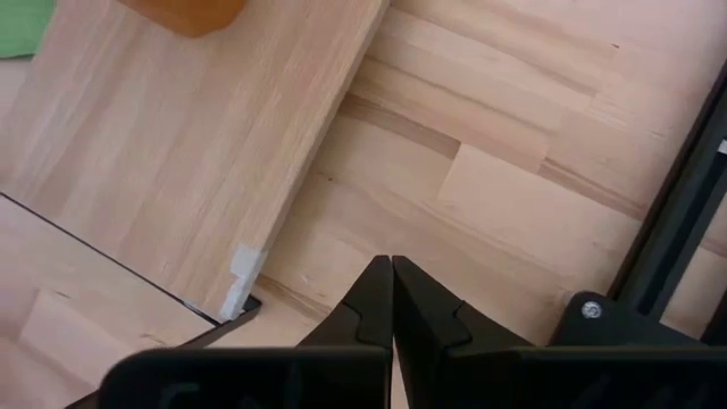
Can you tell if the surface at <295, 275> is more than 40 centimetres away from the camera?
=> no
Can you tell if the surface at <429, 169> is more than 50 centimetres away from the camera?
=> no
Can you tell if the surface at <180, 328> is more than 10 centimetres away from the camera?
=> yes
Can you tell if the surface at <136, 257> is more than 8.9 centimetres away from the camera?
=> yes
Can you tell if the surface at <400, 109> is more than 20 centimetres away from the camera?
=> yes
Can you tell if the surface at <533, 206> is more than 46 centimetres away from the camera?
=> no
